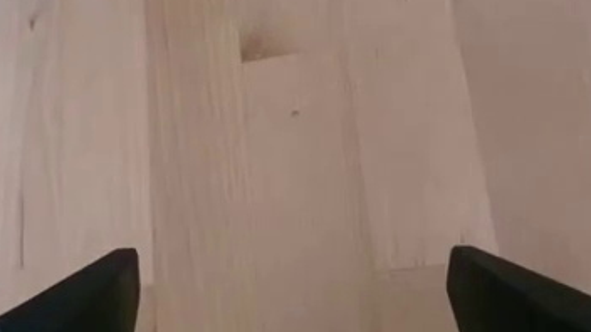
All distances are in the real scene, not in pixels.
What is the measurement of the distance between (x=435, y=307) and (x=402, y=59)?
0.104 m

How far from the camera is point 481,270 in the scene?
0.102 meters

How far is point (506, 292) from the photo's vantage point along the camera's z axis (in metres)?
0.092

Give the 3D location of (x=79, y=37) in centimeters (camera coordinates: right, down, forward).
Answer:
(-10.9, -6.5, 27.1)

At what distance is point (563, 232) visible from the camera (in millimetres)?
212

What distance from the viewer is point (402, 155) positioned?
229mm

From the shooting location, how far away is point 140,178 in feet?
0.808

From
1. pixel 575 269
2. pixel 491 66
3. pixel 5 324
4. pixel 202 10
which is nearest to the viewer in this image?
pixel 5 324

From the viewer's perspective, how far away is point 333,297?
0.219m

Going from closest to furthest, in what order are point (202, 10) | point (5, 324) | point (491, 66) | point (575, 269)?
point (5, 324), point (575, 269), point (491, 66), point (202, 10)

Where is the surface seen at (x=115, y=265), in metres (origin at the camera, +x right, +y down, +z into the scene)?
(-0.031, 0.017, 0.091)

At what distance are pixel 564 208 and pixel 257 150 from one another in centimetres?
12.3

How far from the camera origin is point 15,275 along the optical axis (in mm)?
245

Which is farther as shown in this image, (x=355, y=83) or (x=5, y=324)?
(x=355, y=83)

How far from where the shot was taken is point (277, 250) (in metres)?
0.228

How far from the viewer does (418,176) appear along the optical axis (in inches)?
8.89

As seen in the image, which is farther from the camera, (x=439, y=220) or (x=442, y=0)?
(x=442, y=0)

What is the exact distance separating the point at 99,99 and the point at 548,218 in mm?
202

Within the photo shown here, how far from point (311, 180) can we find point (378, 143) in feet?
0.104

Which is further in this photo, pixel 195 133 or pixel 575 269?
pixel 195 133

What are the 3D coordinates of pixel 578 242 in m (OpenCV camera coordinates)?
(0.104, 0.029, 0.210)

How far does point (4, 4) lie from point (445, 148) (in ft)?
0.783

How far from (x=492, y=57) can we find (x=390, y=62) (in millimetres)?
41
